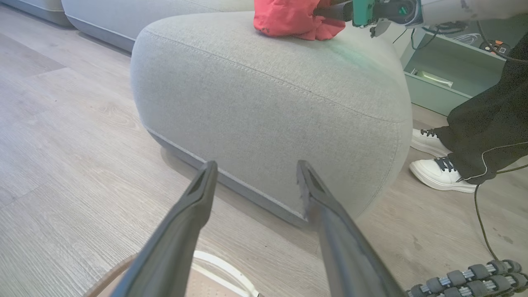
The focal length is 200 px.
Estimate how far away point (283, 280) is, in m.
0.399
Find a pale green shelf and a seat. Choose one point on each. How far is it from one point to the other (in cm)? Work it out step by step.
Pale green shelf: pixel (445, 78), depth ≈ 136.8 cm
Seat: pixel (268, 103), depth ≈ 30.7 cm
Difference in the image plane ≈ 134.0 cm
Depth difference = 136.8 - 30.7 = 106.1 cm
Straight-line distance = √(difference in the image plane² + depth difference²) = √(134.0² + 106.1²) = 170.9 cm
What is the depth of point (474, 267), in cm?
29.6
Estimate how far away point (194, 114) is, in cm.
37.8
